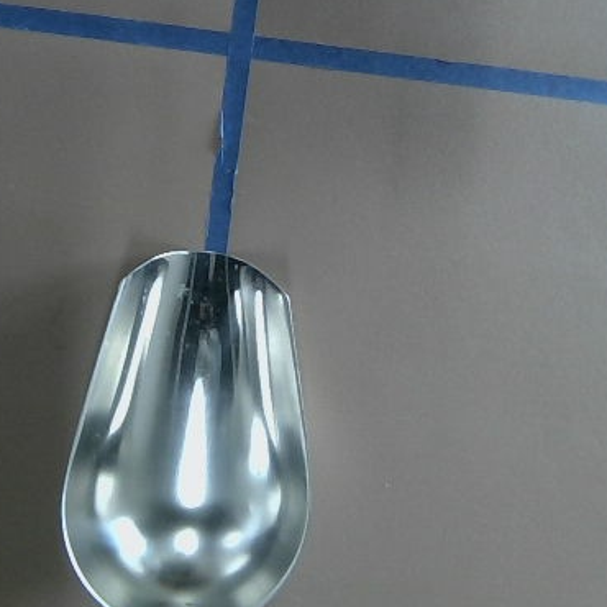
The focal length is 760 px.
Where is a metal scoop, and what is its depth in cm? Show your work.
Location: (184, 491)
Edges: (74, 447), (304, 447)
Apparent size = 304 − 74 = 230 px
True size ≈ 9.4 cm
Distance from the camera = focal length × true size / apparent size = 760 × 9.4 / 230 = 31.1 cm
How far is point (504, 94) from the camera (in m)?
0.333
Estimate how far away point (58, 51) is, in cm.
32.1
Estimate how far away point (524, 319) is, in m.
0.342
